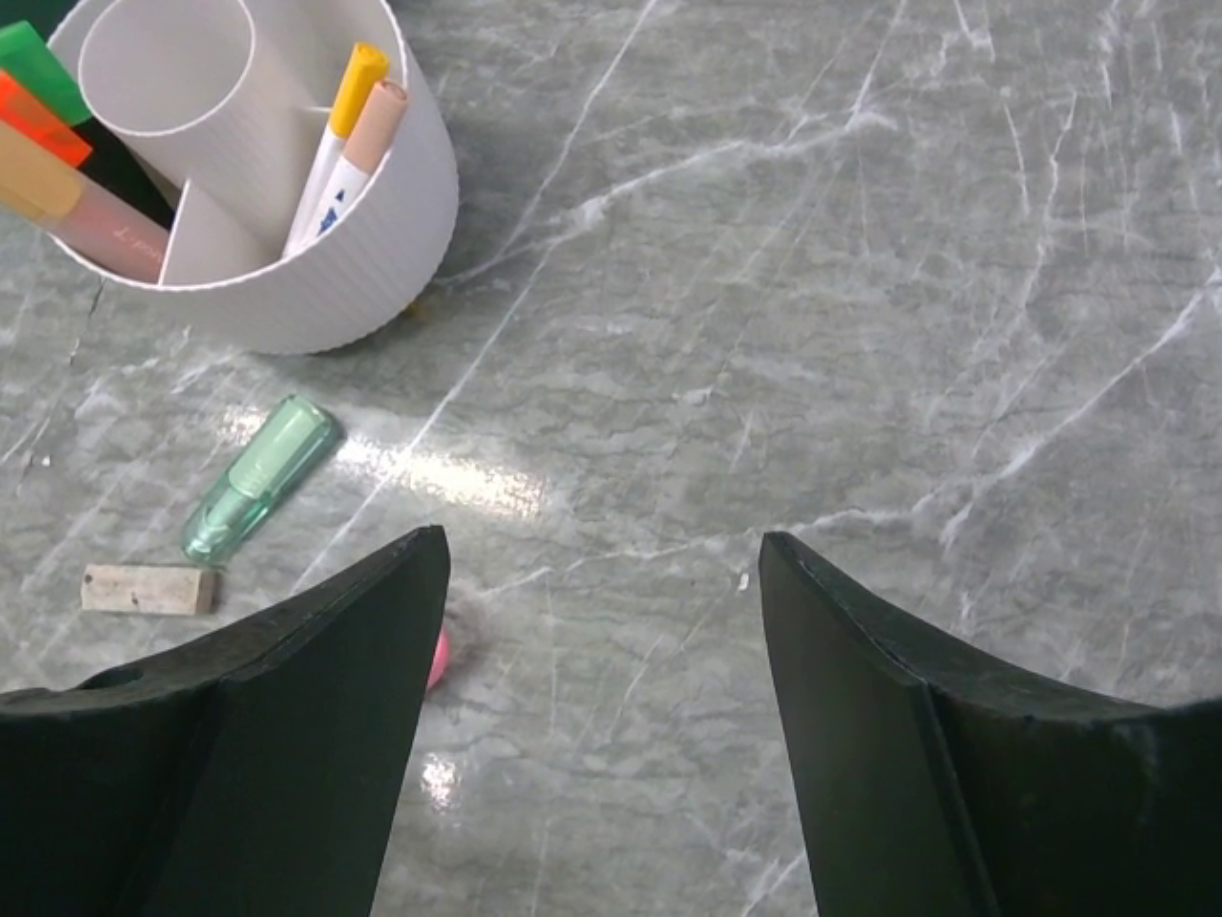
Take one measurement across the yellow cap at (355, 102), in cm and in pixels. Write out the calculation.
Actual size ~ 3.2 cm
Endpoints: (343, 136), (375, 48)
Size in the image = sqrt((375 - 343)**2 + (136 - 48)**2) = 94 px
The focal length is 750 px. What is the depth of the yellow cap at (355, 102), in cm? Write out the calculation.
Distance = focal length * actual size / size in the image = 750 * 3.2 / 94 = 25.5 cm
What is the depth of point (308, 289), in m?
0.275
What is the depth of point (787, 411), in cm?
33.0
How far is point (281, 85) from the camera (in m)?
0.260
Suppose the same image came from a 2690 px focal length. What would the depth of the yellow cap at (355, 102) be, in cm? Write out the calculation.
Distance = focal length * actual size / size in the image = 2690 * 3.2 / 94 = 91.6 cm
